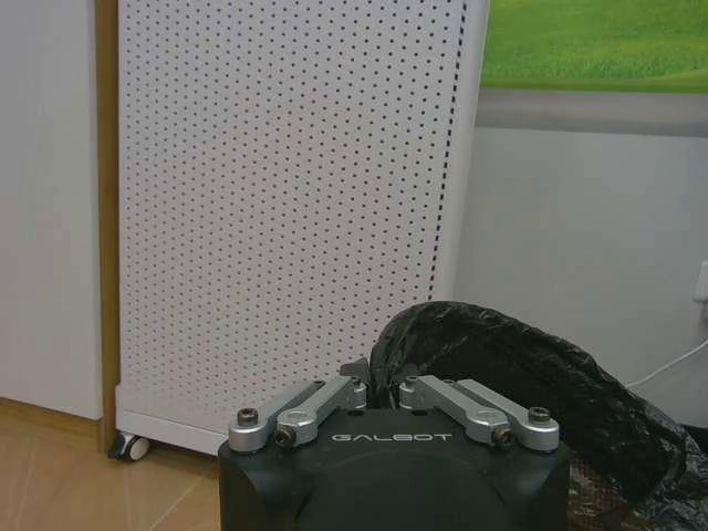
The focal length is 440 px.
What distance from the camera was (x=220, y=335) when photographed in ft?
2.26

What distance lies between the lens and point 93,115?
667 mm

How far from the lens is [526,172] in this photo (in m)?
0.97

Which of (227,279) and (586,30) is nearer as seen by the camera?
(227,279)

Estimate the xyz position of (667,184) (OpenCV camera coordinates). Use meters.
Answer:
(0.657, -0.187, 0.910)

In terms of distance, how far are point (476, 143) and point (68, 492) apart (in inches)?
39.99

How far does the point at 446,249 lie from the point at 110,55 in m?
0.59

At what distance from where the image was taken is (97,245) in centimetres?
70.5

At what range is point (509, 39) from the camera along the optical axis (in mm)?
942

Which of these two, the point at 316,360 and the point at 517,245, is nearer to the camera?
the point at 316,360

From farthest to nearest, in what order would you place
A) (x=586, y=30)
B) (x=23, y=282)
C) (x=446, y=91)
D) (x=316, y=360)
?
(x=586, y=30) → (x=23, y=282) → (x=316, y=360) → (x=446, y=91)

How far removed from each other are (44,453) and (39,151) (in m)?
0.53

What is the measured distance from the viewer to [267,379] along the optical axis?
0.68m

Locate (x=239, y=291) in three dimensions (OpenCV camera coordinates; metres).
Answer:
(-0.177, 0.029, 0.667)

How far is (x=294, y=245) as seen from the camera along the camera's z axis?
2.071ft

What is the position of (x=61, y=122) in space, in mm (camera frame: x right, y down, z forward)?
(-461, -236, 678)

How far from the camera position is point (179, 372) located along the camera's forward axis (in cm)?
72.1

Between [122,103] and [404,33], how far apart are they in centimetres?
43.8

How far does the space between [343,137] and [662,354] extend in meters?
0.87

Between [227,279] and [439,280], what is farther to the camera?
[227,279]

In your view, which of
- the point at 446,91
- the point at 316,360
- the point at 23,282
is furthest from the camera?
the point at 23,282

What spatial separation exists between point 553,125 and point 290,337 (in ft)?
2.41

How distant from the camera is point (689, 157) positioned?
0.89m
